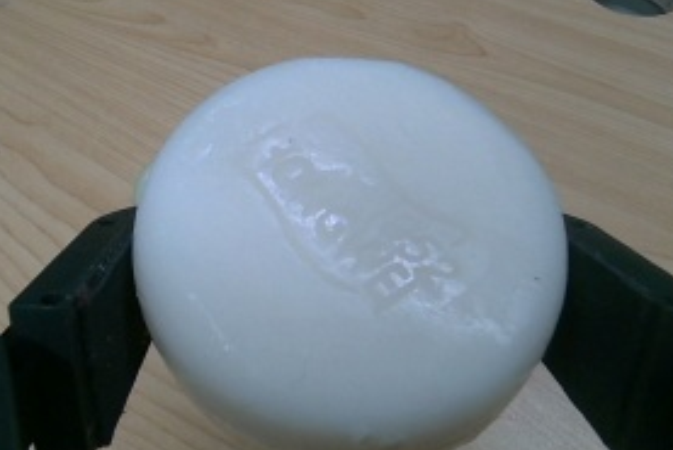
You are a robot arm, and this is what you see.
Operator: Is the width of the round white soap above 40 millimeters? Write 1 for yes and 0 for no.
Robot: 1
